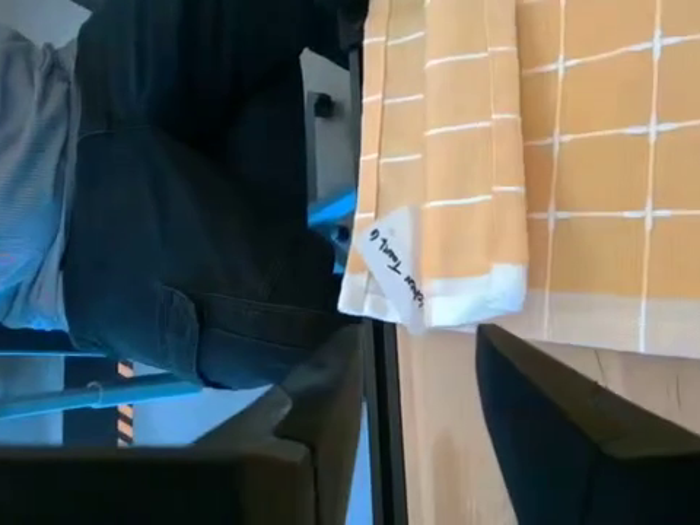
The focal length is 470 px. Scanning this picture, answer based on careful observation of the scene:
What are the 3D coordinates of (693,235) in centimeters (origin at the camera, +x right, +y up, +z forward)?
(12.0, 0.9, 15.6)

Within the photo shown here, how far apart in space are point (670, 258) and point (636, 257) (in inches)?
0.42

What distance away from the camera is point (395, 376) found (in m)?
0.229

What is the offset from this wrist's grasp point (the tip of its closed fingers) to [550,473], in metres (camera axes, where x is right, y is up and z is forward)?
(0.013, -0.014, -0.037)

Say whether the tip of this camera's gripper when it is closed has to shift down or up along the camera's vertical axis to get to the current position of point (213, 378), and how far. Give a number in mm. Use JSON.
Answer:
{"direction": "down", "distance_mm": 97}

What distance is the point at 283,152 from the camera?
1.776ft

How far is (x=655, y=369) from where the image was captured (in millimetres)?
164

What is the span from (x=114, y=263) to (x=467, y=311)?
1.478 feet

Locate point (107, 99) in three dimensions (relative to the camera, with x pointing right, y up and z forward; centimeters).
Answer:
(-27.9, 18.8, 56.5)

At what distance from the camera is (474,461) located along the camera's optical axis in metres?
0.202

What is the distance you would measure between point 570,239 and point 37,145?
1.873 ft

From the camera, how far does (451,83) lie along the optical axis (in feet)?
0.705

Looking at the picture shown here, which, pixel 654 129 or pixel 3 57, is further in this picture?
pixel 3 57

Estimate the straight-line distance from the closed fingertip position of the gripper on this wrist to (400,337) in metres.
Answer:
0.122

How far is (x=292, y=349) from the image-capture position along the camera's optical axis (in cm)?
45.6

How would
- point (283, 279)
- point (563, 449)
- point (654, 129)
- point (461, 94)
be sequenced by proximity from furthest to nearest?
point (283, 279) → point (461, 94) → point (654, 129) → point (563, 449)

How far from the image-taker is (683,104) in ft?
0.526

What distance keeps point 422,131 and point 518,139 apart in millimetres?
49

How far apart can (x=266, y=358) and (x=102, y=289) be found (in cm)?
21.6

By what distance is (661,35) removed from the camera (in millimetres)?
166

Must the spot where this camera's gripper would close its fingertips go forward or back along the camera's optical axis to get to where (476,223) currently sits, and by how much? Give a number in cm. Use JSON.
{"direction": "forward", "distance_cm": 9.3}

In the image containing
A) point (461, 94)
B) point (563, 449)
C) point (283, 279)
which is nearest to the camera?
point (563, 449)

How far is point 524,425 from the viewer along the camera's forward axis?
0.081m

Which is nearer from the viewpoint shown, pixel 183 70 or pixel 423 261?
pixel 423 261

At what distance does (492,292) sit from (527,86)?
0.292 ft

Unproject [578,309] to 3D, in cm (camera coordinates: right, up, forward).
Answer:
(8.9, -1.8, 17.9)

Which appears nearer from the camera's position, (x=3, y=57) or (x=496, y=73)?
(x=496, y=73)
